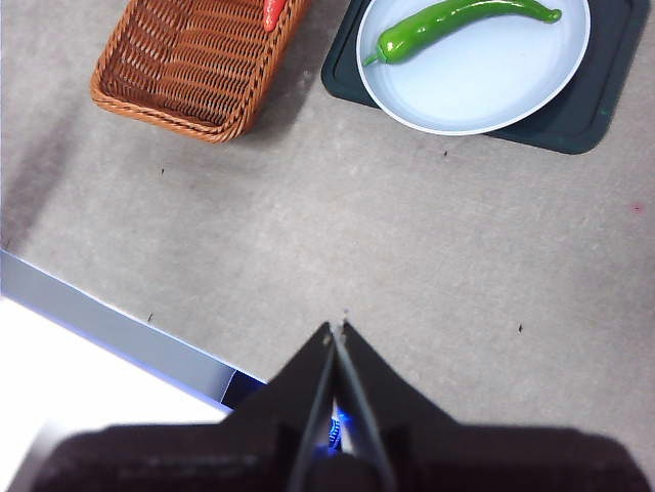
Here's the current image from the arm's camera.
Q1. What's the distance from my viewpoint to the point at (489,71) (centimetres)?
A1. Maybe 42 cm.

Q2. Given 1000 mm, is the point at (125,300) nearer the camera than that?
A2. yes

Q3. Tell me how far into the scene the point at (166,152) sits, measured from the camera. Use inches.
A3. Looks like 20 in.

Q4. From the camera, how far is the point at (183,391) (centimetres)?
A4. That's 46 cm.

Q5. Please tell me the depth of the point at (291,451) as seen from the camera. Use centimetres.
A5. It's about 7 cm away.

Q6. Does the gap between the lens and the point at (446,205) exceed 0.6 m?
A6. no

